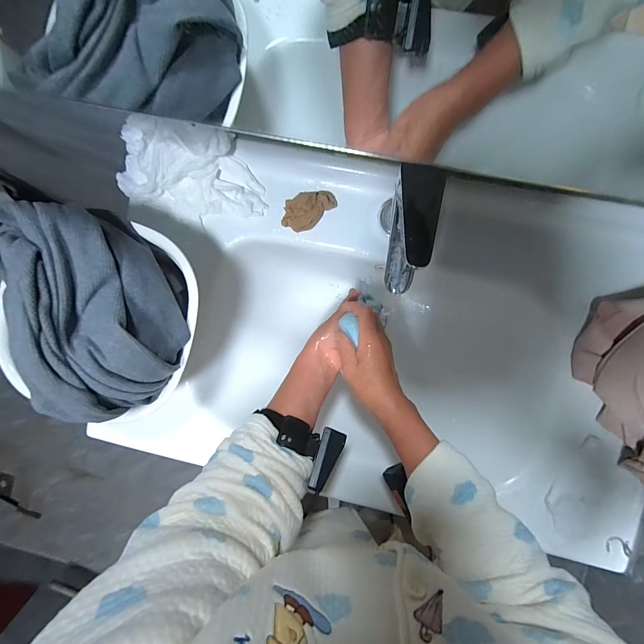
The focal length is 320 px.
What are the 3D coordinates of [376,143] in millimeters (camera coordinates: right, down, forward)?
(72, -234, 427)

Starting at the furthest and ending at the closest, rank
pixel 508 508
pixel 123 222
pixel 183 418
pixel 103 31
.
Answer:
1. pixel 183 418
2. pixel 508 508
3. pixel 123 222
4. pixel 103 31

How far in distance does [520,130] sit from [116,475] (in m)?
1.665

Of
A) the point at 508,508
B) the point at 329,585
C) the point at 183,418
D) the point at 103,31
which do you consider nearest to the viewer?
the point at 329,585

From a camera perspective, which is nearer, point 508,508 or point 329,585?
point 329,585

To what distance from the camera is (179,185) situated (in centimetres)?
46.4

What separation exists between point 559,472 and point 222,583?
0.440 meters

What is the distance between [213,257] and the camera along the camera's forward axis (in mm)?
486

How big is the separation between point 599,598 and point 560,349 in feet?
1.162

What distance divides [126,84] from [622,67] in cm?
57.0

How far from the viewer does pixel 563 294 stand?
0.438 metres

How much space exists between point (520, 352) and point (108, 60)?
1.924 feet

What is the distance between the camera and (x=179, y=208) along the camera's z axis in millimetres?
476

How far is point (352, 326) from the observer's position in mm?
423

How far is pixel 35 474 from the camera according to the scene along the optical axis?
52.36 inches

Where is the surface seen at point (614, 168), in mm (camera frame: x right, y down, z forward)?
(390, -205, 433)

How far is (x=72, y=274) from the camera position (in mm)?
316

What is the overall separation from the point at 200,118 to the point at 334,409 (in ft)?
1.442

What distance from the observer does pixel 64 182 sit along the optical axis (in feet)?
3.292

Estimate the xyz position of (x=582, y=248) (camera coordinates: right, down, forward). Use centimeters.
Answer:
(33.7, -9.5, 41.9)

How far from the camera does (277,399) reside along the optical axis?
40.4 cm

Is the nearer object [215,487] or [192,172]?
[215,487]

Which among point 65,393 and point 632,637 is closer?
point 65,393
